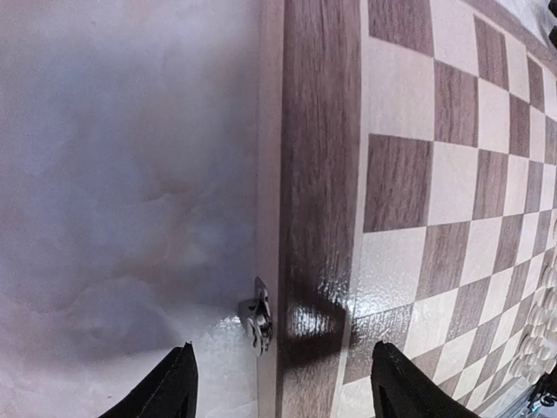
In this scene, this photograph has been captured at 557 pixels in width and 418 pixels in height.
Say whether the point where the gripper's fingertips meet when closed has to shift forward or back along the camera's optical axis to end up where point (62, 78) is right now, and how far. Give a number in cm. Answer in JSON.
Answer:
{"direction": "back", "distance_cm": 2.0}

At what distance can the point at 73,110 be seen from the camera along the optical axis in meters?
0.077

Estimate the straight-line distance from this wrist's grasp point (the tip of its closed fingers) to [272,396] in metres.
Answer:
0.023

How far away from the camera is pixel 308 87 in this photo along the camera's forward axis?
0.088m

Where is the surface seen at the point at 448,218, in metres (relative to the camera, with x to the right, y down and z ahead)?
(0.075, 0.004, 0.123)

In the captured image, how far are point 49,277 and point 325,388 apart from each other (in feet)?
0.371

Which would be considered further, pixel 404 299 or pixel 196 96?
pixel 404 299

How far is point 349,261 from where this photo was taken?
10.4 cm

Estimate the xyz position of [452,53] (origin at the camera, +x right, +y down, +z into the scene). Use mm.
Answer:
(77, -70, 110)

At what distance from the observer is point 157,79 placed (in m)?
0.086

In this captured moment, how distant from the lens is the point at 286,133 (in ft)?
0.290

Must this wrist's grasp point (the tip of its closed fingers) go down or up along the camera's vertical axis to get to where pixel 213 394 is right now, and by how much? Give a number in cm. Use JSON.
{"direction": "down", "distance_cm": 2.7}

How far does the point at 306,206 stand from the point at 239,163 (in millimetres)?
27

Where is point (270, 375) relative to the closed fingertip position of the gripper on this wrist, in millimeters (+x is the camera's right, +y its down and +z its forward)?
(-5, 11, 10)

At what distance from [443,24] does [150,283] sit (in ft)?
0.519

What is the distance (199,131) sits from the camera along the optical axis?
9.4 centimetres

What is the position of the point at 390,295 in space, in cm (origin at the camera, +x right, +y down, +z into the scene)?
(4.5, 3.5, 11.6)

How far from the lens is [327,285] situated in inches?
3.99

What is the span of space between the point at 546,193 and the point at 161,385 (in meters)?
0.261

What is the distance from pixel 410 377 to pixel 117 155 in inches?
4.16

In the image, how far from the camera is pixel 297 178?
9.1cm

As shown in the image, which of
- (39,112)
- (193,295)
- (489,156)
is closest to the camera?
(39,112)

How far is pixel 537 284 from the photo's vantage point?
193 mm

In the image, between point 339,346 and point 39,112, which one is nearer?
point 39,112

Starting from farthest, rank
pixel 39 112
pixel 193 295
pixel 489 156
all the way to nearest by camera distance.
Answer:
pixel 489 156, pixel 193 295, pixel 39 112

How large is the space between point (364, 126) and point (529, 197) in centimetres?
15.0
